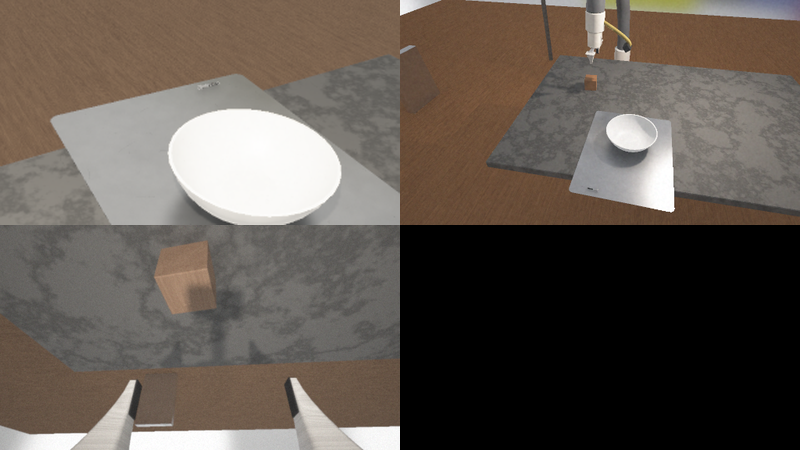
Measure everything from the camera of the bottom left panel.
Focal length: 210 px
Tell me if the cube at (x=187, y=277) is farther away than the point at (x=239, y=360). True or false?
false
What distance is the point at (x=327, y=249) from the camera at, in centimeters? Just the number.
21.9
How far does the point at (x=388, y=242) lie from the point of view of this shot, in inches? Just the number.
8.3
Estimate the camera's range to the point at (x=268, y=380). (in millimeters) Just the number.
2299
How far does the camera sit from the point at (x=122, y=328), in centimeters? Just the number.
33.8
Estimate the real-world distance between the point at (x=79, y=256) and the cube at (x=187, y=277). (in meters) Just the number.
0.134
